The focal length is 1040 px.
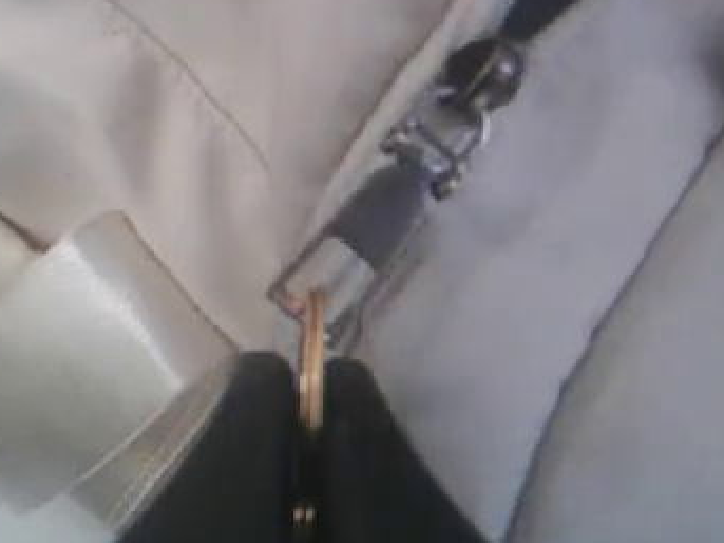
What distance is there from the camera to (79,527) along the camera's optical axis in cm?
34.2

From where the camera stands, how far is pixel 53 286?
0.697ft

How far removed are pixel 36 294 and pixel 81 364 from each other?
17mm

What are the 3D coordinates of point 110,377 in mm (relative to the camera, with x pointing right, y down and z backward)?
(-52, 22, -216)

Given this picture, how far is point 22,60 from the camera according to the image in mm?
226

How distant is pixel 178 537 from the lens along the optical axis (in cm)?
8.2

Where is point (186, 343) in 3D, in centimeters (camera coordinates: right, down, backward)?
(-3.7, 1.5, -21.8)

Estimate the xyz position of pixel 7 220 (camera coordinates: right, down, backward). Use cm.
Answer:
(-8.6, -1.2, -24.8)

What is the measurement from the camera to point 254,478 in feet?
0.30

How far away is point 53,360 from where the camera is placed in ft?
0.71

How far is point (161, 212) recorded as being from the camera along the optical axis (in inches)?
8.96

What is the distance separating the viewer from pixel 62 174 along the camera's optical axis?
0.762 feet

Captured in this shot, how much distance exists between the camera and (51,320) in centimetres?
21.4
